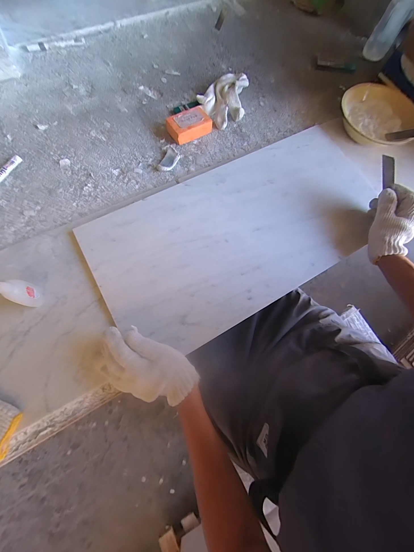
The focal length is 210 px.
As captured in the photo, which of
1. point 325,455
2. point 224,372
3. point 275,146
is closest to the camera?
point 325,455

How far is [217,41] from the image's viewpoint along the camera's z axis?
2.075 ft

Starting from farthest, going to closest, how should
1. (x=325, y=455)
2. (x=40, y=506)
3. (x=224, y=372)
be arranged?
(x=40, y=506) > (x=224, y=372) > (x=325, y=455)

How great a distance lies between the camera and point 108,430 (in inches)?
38.34

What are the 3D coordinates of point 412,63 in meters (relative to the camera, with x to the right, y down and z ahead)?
(0.516, -0.533, 0.524)

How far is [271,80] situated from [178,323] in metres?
0.69

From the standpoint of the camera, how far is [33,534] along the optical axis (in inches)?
35.35

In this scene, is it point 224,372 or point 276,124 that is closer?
point 224,372

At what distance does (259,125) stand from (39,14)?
0.74 m

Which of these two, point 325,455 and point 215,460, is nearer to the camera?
point 325,455

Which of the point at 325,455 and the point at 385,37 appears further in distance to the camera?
the point at 385,37

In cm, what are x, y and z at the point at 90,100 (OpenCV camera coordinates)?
(-29.4, -44.2, 52.7)

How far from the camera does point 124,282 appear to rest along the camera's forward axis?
37.5 centimetres

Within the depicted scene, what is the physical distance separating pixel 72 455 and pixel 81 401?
1.01 meters

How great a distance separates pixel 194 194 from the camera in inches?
17.00

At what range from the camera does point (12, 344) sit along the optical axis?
0.35 m

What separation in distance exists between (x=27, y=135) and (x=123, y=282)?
44.1 cm

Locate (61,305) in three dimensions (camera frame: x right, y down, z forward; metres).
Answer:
(-0.256, 0.052, 0.369)

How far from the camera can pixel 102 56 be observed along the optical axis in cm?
57.1

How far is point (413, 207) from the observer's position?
0.37 metres

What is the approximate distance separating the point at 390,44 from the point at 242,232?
29.87 inches

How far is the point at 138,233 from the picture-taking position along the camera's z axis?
0.40m

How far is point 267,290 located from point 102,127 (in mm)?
538
